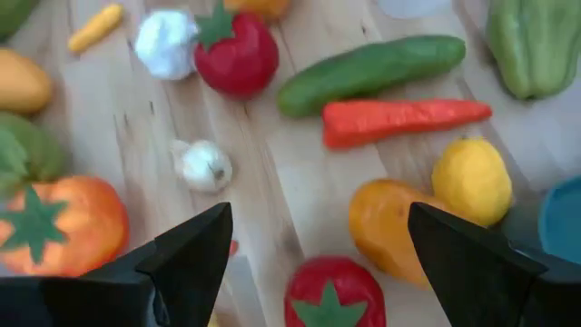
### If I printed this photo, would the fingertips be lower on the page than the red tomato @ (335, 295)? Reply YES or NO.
NO

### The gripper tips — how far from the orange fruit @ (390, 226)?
4.0 inches

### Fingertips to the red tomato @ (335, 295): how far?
3.4 inches

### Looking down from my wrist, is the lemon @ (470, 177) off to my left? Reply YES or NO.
NO

